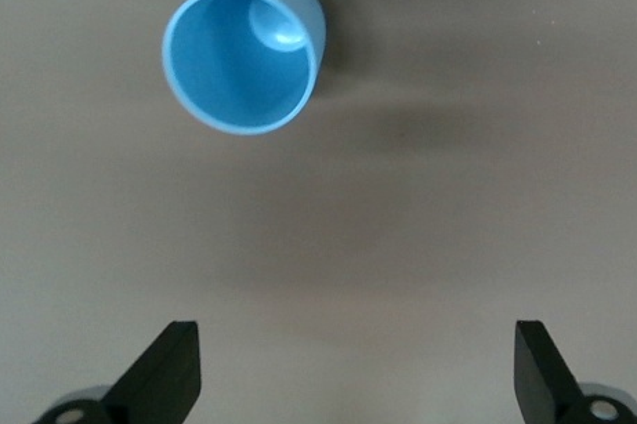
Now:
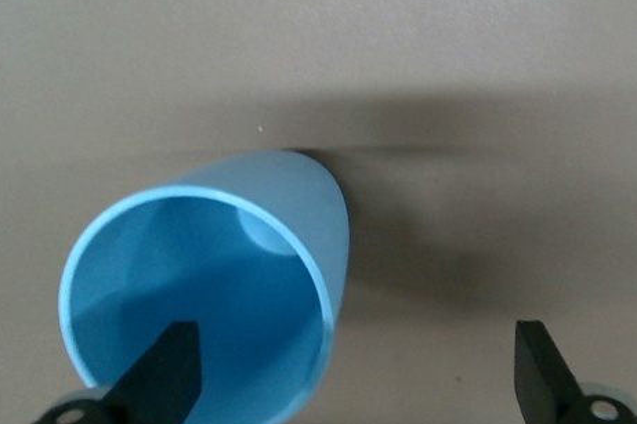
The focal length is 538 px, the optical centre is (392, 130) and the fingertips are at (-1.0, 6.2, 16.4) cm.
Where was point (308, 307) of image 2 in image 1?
[299, 78]
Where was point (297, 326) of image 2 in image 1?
[290, 86]
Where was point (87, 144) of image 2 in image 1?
out of view
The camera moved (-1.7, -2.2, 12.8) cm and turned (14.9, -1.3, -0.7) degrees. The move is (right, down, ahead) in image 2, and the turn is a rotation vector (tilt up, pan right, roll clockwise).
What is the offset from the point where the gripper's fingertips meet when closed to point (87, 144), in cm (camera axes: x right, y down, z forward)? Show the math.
Same point in image 1: out of view, so can't triangulate
Depth by eye: about 24.9 cm
Right of the camera: about -14.3 cm
Down from the camera: about 0.7 cm
Offset = (right, down, depth) - fingertips = (-14.3, 0.7, 24.9) - (-1.0, 6.2, 16.4) = (-13.3, -5.5, 8.5) cm
Is that point where the fingertips would close? no
